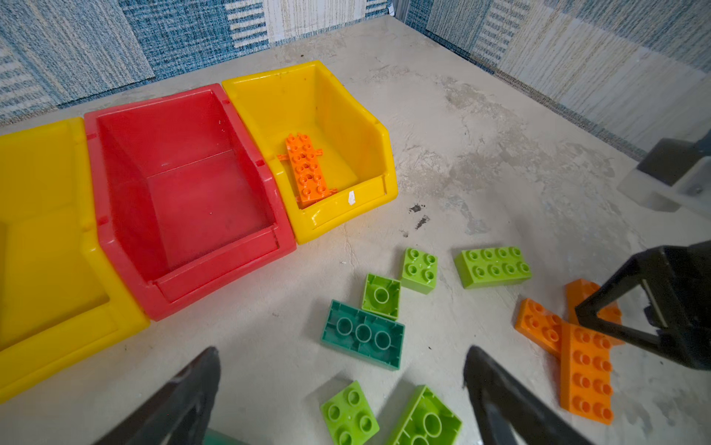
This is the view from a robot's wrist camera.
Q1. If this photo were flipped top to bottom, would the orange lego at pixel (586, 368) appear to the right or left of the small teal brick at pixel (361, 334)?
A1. right

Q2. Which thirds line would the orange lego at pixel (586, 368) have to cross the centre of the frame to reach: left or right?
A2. left

